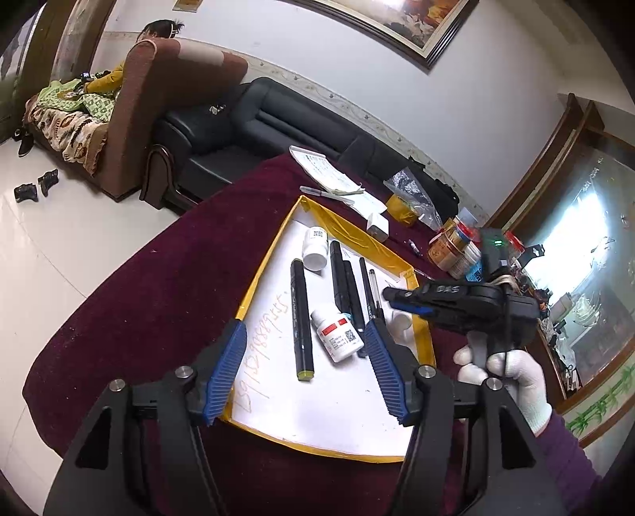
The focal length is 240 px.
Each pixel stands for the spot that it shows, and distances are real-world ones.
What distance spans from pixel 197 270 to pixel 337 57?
1.83 metres

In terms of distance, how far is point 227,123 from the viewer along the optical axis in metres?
1.26

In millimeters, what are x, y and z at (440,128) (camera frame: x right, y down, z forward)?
(1011, -995, 1432)

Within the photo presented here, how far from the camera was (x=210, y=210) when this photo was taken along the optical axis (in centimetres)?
28.5

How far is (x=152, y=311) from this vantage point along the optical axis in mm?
165

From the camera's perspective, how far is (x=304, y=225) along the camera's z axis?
37.6 centimetres

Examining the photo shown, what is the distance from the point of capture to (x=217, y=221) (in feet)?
0.91

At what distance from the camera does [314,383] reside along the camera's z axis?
7.89 inches

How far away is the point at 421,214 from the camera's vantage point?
1.32 m

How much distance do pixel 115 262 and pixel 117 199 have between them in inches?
18.58

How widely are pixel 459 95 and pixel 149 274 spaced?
208.1cm

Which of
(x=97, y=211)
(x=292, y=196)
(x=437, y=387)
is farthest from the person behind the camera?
(x=97, y=211)

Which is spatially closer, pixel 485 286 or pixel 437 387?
pixel 437 387

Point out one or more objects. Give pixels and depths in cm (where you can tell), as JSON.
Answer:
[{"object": "notebook", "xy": [326, 170]}, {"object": "black sofa", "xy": [246, 118], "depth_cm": 133.3}, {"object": "green-label white bottle", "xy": [315, 247], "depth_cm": 30.0}, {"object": "red-label white bottle", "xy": [339, 337], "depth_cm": 21.7}]

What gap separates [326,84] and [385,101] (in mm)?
443

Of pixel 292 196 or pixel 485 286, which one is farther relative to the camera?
pixel 292 196

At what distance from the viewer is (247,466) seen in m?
0.12

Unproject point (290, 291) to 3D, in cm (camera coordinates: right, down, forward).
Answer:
(-1.6, 3.3, 26.7)
